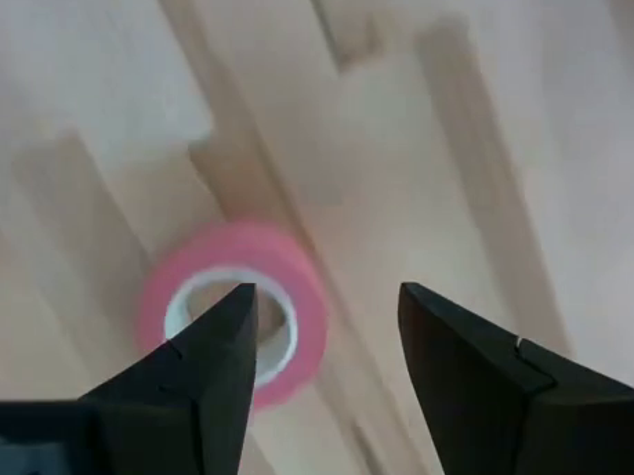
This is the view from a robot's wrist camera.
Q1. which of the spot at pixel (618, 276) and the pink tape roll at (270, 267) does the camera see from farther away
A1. the spot at pixel (618, 276)

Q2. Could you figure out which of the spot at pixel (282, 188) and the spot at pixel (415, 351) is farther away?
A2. the spot at pixel (282, 188)

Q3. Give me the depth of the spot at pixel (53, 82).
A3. 14.0 cm

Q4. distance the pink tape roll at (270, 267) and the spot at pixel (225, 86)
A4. 6.1 cm

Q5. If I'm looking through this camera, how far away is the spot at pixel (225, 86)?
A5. 14.4 cm

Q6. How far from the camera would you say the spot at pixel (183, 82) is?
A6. 14.3 cm

